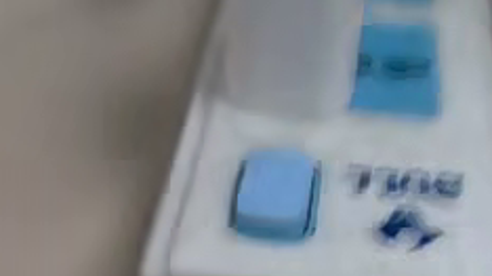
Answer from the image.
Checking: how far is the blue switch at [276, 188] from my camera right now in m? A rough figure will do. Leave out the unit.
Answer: 0.13
